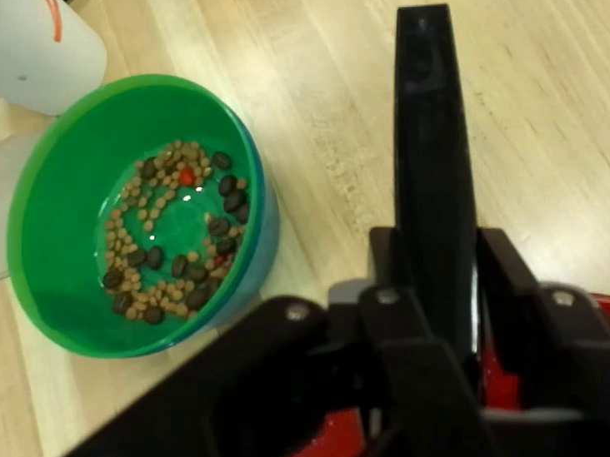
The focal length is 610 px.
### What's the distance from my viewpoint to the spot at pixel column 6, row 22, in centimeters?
about 27.8 cm

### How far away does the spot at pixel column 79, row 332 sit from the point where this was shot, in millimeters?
about 263 mm

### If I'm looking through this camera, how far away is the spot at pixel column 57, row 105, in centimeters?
about 33.8 cm

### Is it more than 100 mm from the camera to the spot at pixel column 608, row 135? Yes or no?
yes

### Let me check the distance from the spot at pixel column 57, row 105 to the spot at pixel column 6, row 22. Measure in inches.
about 2.6 in

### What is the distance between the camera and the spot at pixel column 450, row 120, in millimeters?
about 168 mm

